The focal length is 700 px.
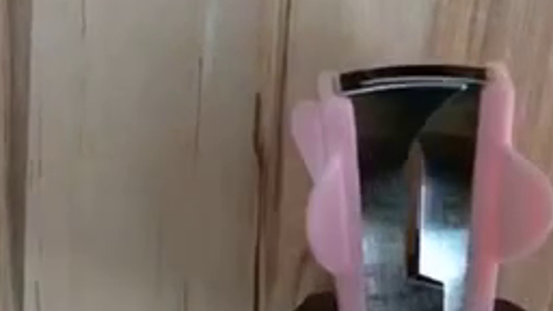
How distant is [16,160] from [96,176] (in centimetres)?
1.1

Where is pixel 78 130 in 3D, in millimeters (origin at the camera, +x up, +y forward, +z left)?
(3, 97, 26)

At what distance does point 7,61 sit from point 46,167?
0.047 ft

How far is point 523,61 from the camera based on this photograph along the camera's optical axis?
0.294 feet

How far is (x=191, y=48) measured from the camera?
0.306 feet

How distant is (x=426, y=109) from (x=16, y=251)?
0.059m

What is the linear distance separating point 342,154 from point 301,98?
0.035 ft

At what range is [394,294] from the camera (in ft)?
0.293

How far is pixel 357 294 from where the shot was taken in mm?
90

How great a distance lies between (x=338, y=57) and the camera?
0.092 meters

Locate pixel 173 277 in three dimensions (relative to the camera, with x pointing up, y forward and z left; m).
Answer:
(-0.017, 0.099, 0.014)

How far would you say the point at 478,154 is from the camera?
8.5 cm

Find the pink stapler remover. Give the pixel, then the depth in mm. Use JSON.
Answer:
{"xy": [417, 255], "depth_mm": 88}

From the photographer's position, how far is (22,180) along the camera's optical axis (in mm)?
98

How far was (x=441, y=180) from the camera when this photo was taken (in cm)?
8.6
